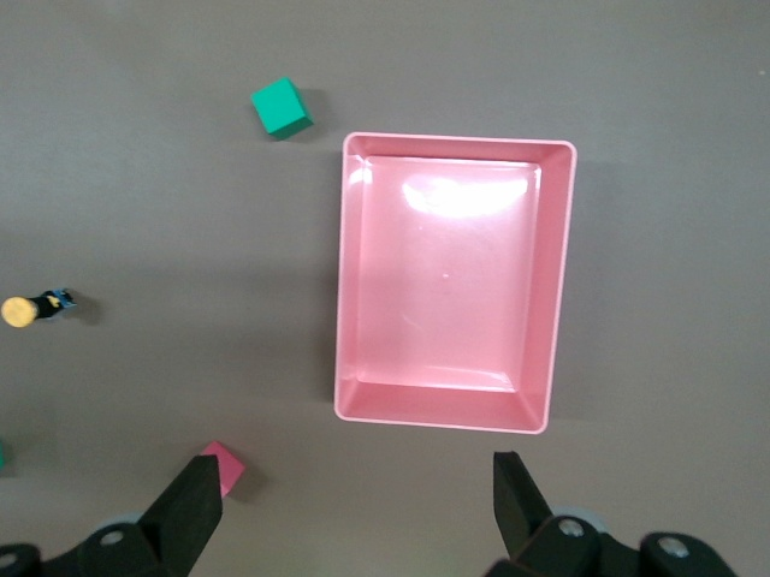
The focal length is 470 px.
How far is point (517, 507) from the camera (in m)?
0.119
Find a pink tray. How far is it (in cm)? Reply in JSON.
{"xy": [452, 241], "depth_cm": 59.1}
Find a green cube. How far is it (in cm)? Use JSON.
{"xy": [279, 105], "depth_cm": 53.3}
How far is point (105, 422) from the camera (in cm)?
66.9
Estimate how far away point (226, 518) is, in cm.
68.0
